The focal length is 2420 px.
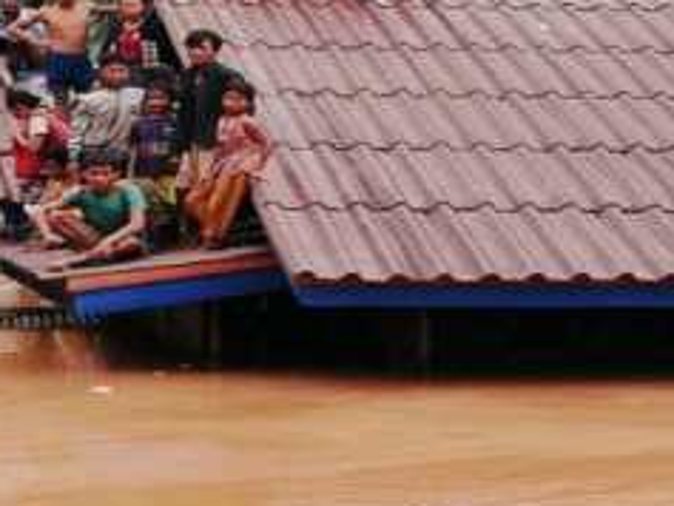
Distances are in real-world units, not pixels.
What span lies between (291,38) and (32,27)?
2.63 m

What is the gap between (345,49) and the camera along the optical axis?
1509 centimetres

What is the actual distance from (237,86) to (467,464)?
13.6 feet

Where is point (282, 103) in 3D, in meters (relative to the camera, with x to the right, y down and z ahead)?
(-0.32, -0.87, 14.16)

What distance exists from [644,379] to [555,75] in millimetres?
2620

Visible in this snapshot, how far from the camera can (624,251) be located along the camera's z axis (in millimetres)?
13009

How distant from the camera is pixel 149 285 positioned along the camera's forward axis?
12865 millimetres

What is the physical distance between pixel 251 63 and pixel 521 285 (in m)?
2.76

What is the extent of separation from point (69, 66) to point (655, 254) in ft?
16.4

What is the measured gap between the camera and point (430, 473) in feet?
31.1

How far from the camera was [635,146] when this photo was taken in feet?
46.9

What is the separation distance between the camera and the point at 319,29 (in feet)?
50.4

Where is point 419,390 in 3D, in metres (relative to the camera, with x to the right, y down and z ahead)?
(0.42, 0.71, 12.55)

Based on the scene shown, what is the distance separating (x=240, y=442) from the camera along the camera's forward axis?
1045 centimetres

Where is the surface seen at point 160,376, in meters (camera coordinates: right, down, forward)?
(-0.97, 0.68, 13.32)

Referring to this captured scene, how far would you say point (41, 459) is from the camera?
993cm

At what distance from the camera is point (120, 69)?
14951mm

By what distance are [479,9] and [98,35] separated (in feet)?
12.9
